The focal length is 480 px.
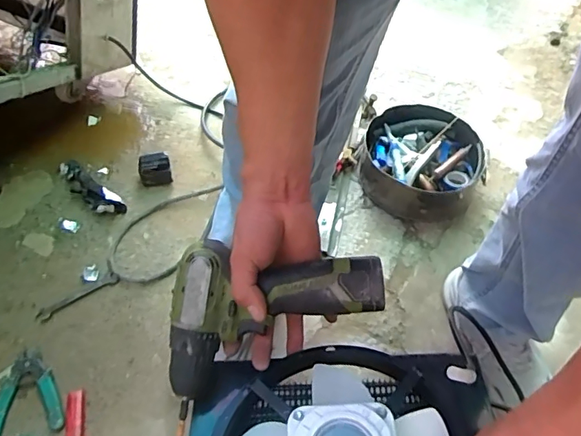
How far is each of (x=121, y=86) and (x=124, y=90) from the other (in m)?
0.014

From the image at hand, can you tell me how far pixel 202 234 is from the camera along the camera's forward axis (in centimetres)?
88.1

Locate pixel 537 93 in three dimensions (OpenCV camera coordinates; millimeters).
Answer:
(618, -312, 1178)

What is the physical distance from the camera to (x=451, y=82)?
3.948 ft

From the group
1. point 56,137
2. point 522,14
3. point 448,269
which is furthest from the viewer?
point 522,14

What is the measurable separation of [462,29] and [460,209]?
73.4 cm

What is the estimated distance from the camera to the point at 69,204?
2.943 feet

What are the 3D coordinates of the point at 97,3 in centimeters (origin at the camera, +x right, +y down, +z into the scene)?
(-36.6, -40.9, 90.7)

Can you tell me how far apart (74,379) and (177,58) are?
79.4 cm

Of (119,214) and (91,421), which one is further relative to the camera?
(119,214)

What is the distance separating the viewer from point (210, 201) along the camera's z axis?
3.034 ft

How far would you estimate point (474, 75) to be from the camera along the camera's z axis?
1.226 meters

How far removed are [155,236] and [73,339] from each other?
0.215m

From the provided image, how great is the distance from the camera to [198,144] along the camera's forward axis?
1.026m

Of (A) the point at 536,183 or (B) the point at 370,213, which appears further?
(B) the point at 370,213

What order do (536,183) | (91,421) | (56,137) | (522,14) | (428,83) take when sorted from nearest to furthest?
(536,183) → (91,421) → (56,137) → (428,83) → (522,14)

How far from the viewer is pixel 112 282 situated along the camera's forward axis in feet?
2.650

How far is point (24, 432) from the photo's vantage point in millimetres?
657

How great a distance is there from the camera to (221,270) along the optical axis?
17.55 inches

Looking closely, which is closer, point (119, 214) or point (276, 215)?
point (276, 215)

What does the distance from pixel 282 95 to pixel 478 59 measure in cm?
110.2

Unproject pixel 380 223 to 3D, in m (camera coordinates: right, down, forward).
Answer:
(0.172, 0.010, 0.919)

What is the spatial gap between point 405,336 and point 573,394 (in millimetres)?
489
